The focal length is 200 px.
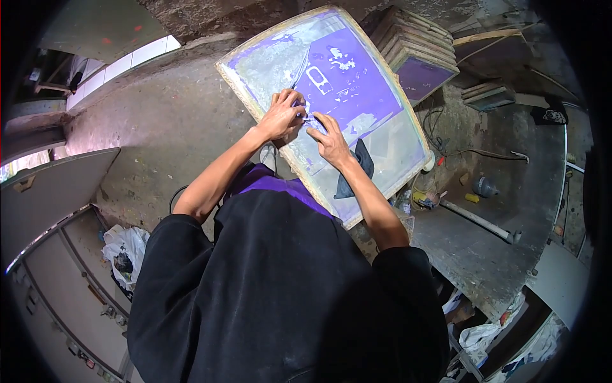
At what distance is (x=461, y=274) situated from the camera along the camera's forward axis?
85.3 cm

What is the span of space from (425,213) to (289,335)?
6.579 feet

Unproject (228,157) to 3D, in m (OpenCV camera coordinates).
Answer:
(-0.147, -0.082, 0.384)

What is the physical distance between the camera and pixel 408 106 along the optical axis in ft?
1.740

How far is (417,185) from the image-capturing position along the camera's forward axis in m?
1.695

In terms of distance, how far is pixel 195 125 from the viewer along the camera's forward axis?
1.132m

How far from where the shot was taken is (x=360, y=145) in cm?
54.4

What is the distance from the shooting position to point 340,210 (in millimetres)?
604

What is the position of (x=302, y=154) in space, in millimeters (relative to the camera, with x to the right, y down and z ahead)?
(8, -116, 530)

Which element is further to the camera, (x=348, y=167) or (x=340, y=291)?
(x=348, y=167)

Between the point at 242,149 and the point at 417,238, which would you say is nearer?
the point at 242,149

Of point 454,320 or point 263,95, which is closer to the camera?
point 263,95

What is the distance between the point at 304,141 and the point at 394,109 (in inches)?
12.44

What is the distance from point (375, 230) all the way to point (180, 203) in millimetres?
414

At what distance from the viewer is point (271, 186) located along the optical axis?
0.496m

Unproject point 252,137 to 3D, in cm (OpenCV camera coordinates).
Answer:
(-10.4, -13.3, 41.8)

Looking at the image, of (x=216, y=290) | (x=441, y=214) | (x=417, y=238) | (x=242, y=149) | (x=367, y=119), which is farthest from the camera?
(x=441, y=214)

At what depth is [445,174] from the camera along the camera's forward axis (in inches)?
67.97

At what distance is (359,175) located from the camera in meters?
0.476

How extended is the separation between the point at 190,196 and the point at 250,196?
0.125 m

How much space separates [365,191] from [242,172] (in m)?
0.330

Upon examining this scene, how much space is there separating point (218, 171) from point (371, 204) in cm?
34.4

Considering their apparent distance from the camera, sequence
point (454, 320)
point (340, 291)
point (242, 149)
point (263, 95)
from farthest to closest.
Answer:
point (454, 320) → point (263, 95) → point (242, 149) → point (340, 291)
